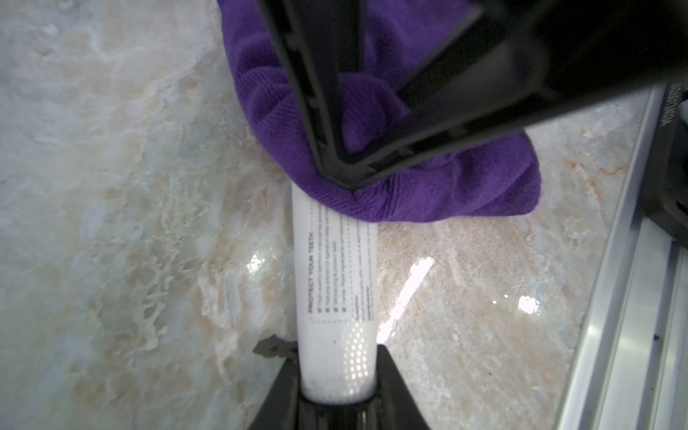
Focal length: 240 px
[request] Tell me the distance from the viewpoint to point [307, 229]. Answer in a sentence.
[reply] It's roughly 91mm from the lens.
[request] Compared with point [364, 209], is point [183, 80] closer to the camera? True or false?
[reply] false
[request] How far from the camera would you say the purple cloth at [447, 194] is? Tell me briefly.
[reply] 92mm, roughly.
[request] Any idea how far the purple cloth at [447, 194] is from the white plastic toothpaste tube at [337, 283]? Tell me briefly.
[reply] ~52mm
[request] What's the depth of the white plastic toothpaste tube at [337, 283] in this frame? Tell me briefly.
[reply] Maybe 82mm.
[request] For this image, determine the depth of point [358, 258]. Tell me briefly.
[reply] Approximately 86mm.
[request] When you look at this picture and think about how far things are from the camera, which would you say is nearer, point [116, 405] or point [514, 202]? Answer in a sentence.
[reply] Point [116, 405] is closer to the camera.
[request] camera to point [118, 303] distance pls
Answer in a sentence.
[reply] Its depth is about 91mm.
